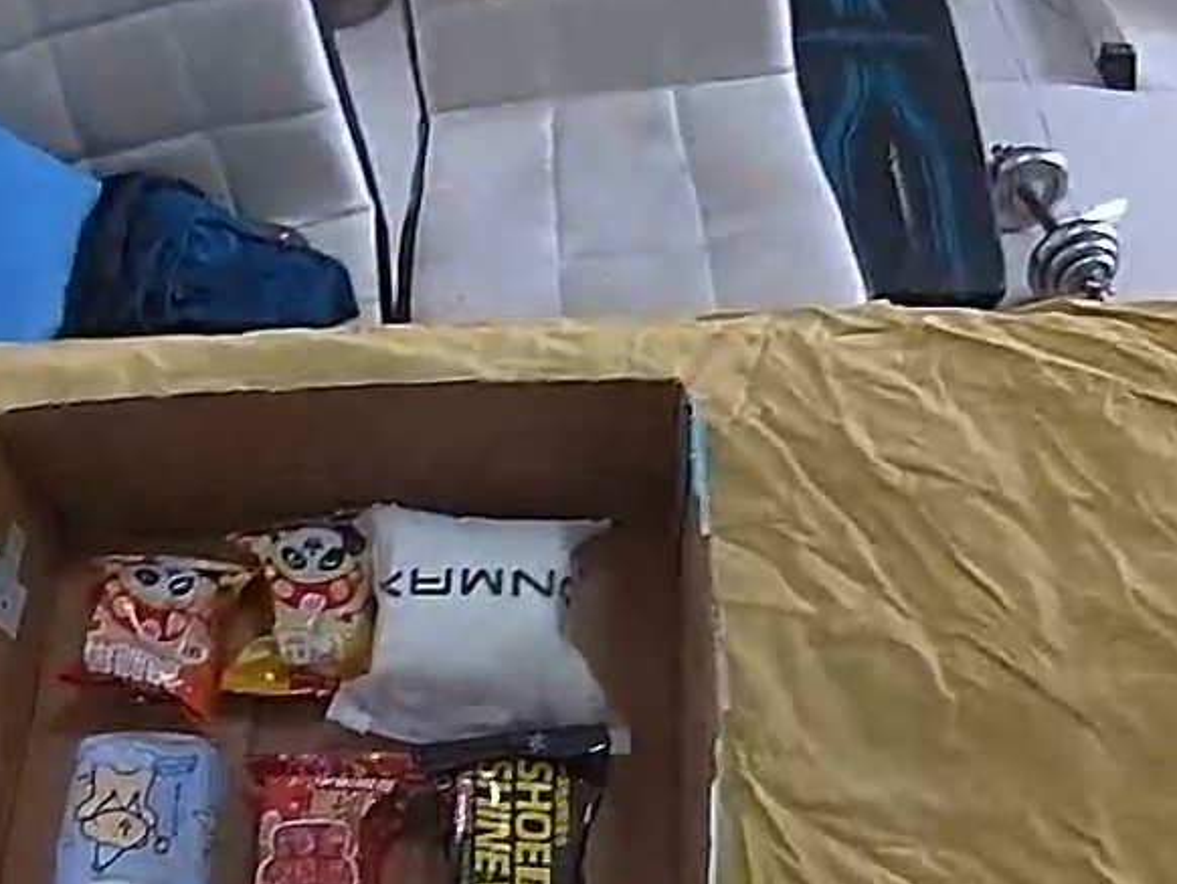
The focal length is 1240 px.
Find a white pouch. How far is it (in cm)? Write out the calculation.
Pixel: (474, 650)
Edge pixels: (467, 738), (483, 520)
Span in pixels = √((483 - 467)² + (738 - 520)²) = 219 px
Physical span ≈ 9.4 cm
Depth = focal length × physical span / span in pixels = 1240 × 9.4 / 219 = 53.2 cm
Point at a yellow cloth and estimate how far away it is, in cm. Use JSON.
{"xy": [1127, 613], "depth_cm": 53.3}
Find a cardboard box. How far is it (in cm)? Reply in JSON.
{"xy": [104, 476], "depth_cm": 58.9}
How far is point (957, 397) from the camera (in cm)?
60.8
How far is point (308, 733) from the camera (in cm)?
56.8
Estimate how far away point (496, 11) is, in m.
1.169
